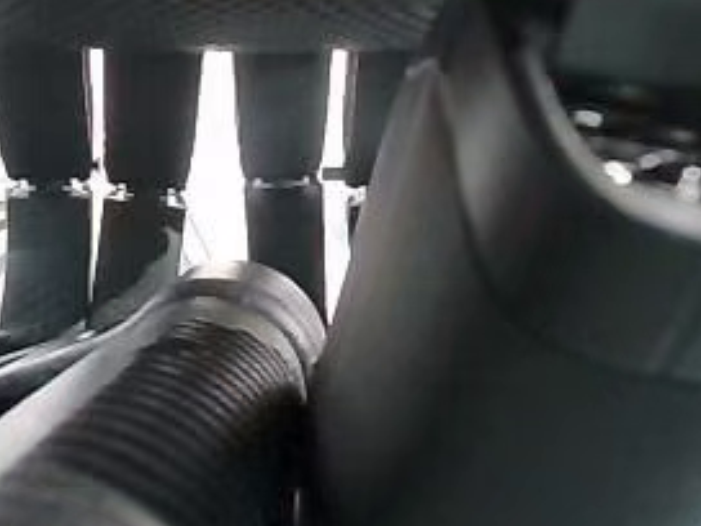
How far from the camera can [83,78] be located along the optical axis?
12.8 centimetres

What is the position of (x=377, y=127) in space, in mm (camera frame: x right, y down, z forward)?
(4, -23, 139)

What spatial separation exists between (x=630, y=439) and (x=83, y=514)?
4.1 centimetres

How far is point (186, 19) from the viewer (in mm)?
88

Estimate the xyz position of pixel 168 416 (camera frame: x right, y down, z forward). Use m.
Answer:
(-0.018, 0.015, 0.073)

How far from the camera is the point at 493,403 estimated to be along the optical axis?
0.060 meters

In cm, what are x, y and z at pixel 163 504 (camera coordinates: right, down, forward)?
(-1.6, 2.0, 6.3)

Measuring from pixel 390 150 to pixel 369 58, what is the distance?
61 millimetres

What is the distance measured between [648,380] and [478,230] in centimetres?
1.5

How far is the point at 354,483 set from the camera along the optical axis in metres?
0.072

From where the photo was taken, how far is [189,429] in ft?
0.240

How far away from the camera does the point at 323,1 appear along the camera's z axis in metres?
0.087

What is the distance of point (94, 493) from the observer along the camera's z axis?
5.9 cm

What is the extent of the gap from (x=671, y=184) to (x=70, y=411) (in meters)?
0.054

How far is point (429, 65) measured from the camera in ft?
0.208

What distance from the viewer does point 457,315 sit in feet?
0.193
